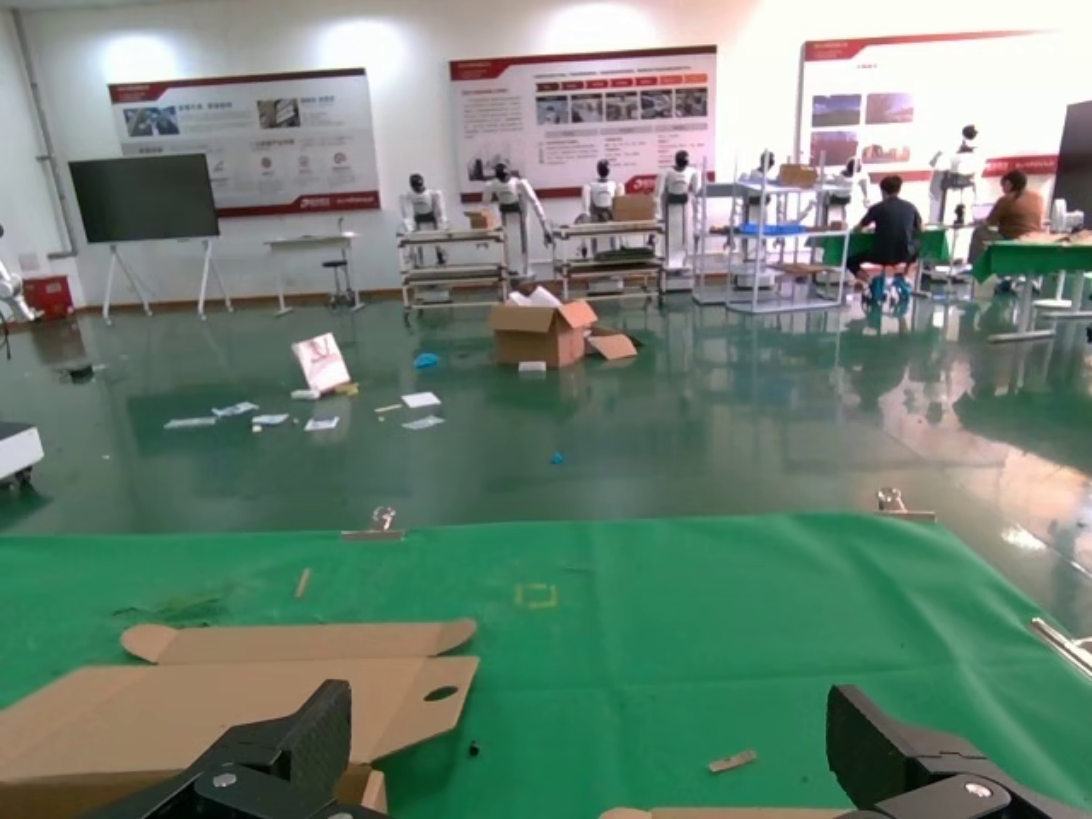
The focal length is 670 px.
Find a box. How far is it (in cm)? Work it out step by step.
Pixel: (529, 333)
Endpoints: (496, 336), (583, 333)
Apparent size = √((583 − 496)² + (336 − 333)²) = 87 px
Physical size ≈ 57.0 cm
Depth = focal length × physical size ÷ apparent size = 670 × 57.0 ÷ 87 = 439.0 cm
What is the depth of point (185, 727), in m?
0.438
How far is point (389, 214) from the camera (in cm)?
650.1
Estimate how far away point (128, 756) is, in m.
0.403
